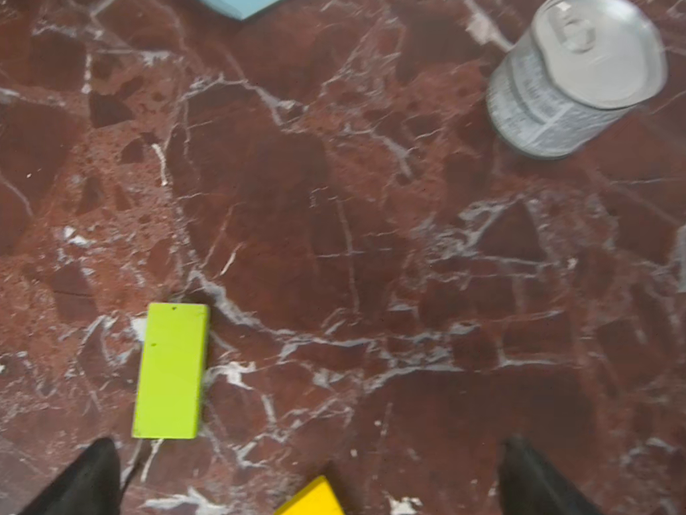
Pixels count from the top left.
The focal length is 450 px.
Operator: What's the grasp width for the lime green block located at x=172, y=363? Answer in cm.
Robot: About 3.1 centimetres.
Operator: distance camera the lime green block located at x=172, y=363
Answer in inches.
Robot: Roughly 8.9 inches.
